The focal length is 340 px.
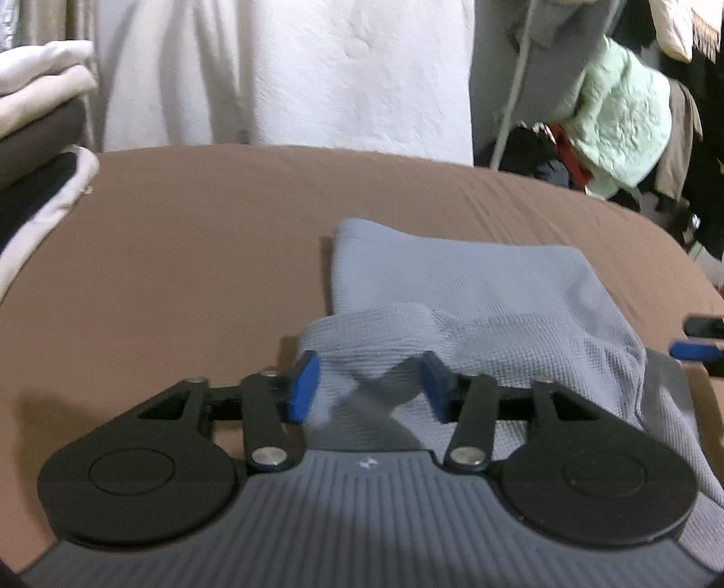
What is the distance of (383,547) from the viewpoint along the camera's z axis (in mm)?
44

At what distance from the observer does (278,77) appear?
48.5 centimetres

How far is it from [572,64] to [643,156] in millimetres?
404

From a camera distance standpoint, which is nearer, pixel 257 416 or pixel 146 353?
pixel 257 416

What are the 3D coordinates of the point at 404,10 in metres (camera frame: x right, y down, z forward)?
(0.072, -0.530, 0.466)

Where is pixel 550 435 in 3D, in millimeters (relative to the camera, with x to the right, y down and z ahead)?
(43, 32, 66)

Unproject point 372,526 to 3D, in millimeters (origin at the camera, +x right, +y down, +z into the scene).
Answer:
(1, 39, 48)

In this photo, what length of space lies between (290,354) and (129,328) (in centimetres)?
12.1

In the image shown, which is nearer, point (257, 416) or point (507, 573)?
point (507, 573)

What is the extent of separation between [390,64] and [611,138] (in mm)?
704

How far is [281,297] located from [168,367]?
3.76 inches

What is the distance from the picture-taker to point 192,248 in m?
0.272

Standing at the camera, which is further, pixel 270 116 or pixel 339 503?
pixel 270 116

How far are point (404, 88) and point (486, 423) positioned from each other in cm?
63.1

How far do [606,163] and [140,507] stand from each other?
112.1 cm

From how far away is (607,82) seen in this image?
614 millimetres

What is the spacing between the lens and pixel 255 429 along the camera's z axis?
0.243ft

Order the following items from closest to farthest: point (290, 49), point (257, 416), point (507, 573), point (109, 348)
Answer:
point (507, 573) → point (257, 416) → point (109, 348) → point (290, 49)

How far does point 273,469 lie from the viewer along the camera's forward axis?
0.062 meters

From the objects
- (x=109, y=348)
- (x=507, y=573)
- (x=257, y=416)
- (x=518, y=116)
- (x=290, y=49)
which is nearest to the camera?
(x=507, y=573)

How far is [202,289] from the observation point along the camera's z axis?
9.31 inches

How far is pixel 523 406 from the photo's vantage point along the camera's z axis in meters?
0.090

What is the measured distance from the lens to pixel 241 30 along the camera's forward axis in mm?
435
